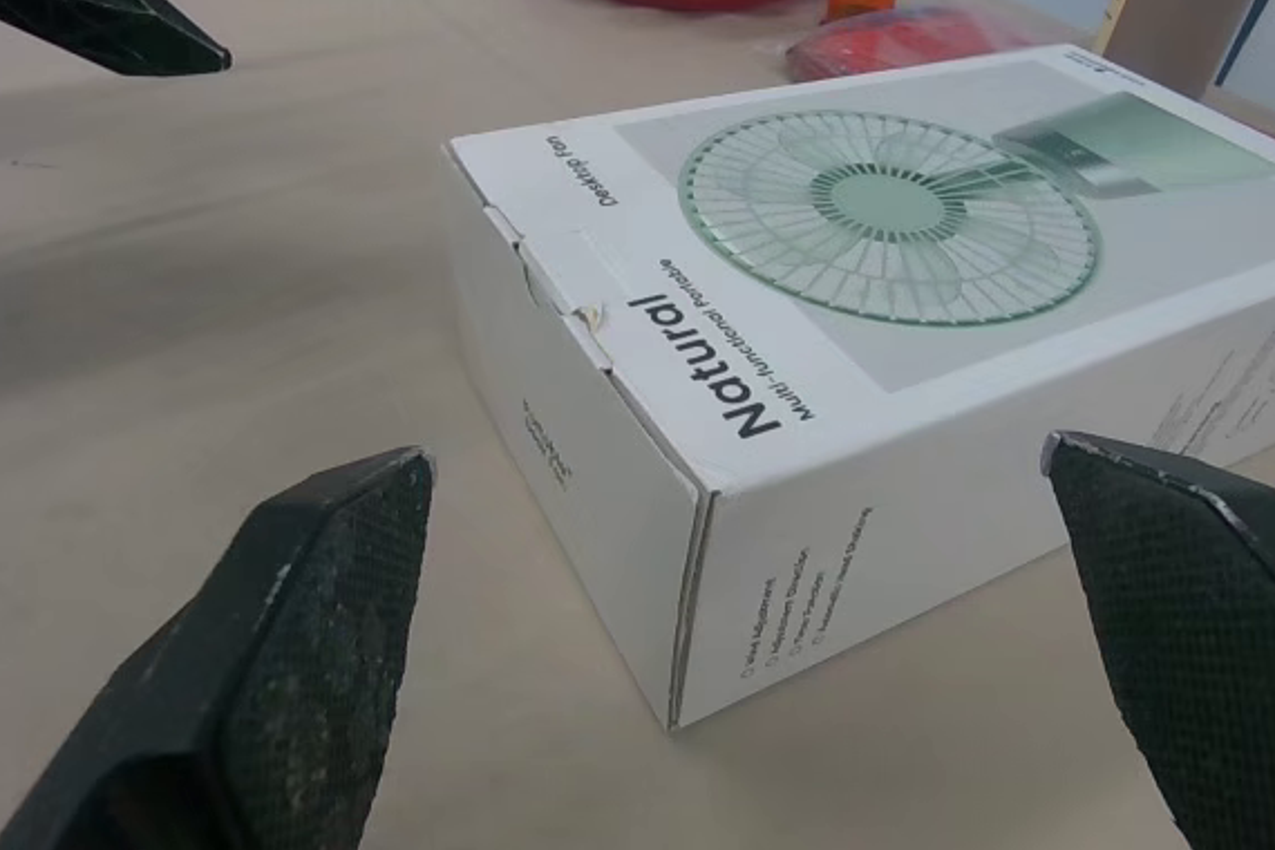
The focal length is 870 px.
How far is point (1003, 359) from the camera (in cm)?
17.8
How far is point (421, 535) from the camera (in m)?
0.097
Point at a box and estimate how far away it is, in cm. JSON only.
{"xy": [786, 329], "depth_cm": 18.3}
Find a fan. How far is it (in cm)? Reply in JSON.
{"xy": [884, 218], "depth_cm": 22.0}
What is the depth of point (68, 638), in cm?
20.9
